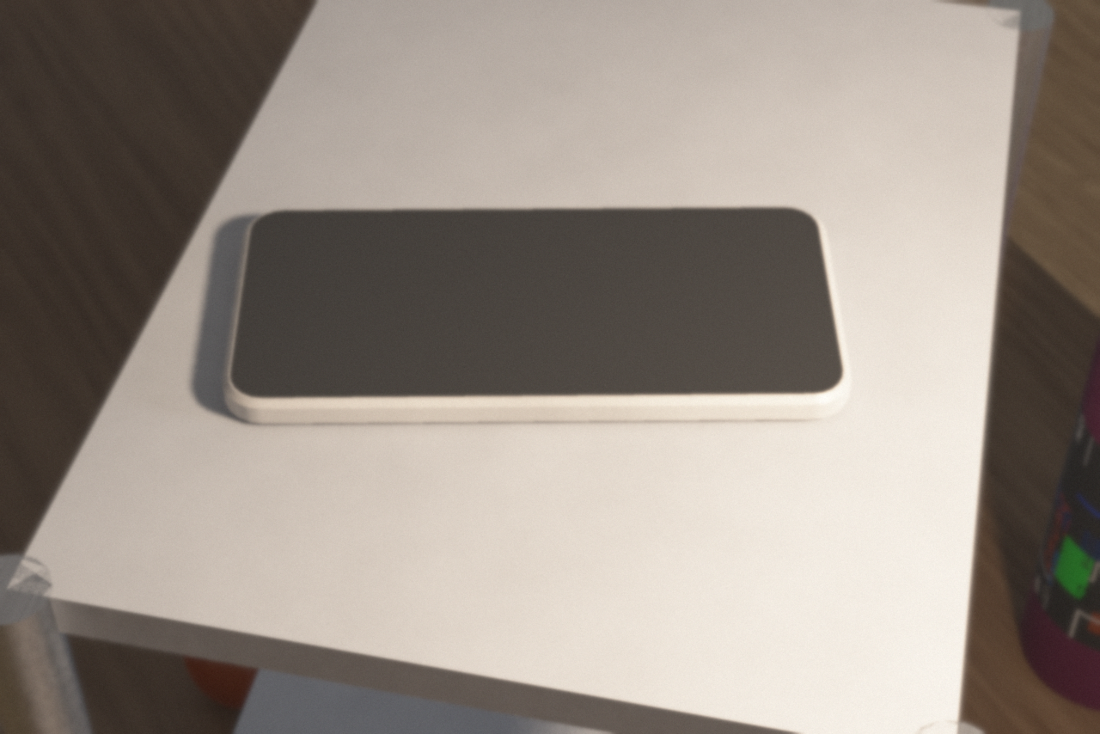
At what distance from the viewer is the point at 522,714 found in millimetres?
436

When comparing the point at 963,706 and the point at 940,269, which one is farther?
the point at 963,706

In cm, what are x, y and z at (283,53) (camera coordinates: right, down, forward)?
(-16.5, -19.4, 124.3)

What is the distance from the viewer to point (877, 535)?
1.502ft

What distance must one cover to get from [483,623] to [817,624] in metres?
0.073

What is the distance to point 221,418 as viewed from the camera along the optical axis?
483 millimetres

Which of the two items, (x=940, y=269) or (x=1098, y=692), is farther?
(x=1098, y=692)

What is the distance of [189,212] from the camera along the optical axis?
1.134 m

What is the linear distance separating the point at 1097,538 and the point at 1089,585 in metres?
0.029

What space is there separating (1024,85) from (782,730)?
27.2 centimetres

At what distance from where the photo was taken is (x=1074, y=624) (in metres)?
0.865

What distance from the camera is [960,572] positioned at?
45.0 cm

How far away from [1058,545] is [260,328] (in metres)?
0.470

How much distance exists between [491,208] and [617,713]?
6.11 inches

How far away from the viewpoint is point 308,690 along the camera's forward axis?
65.5cm

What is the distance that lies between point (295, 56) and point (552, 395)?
166mm

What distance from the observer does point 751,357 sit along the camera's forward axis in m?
0.488

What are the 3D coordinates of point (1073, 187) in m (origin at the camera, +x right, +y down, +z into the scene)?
(0.626, -0.214, 2.399)

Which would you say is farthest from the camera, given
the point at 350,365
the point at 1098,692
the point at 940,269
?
the point at 1098,692

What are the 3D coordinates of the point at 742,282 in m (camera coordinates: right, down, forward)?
(0.049, -0.021, 0.507)

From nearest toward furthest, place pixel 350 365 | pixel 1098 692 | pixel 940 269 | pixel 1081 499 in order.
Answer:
pixel 350 365, pixel 940 269, pixel 1081 499, pixel 1098 692

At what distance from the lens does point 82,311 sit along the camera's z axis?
1.075 meters
